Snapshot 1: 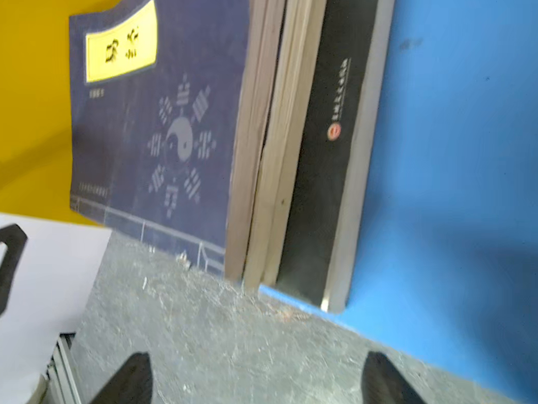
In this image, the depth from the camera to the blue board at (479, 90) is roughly 11.8 centimetres.
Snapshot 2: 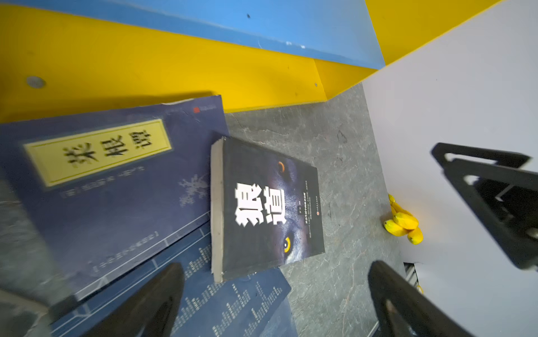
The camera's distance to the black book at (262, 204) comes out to 25.1 centimetres.
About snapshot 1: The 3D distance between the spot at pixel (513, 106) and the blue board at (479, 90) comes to 1.2 centimetres.
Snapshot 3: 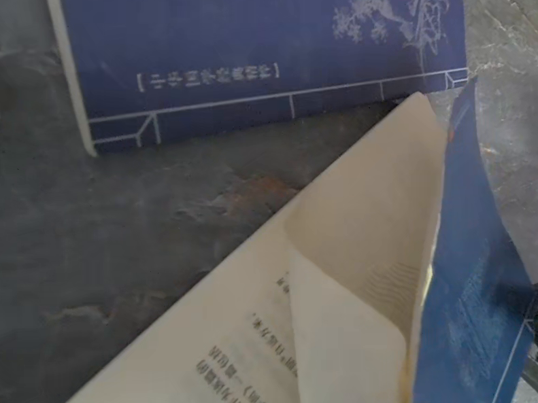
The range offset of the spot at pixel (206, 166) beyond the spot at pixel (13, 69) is 2.4 centimetres.
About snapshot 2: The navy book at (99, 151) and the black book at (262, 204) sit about 17.1 centimetres from each other.
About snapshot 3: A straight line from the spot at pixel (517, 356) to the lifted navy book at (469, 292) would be 3.8 centimetres long.
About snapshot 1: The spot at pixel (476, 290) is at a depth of 11.2 centimetres.
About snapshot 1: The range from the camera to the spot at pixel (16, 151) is 22.4 centimetres.
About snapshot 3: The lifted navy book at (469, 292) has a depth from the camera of 16.0 centimetres.
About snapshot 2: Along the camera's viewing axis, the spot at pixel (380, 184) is 59.8 centimetres out.
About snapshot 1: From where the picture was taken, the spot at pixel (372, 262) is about 13.5 centimetres away.
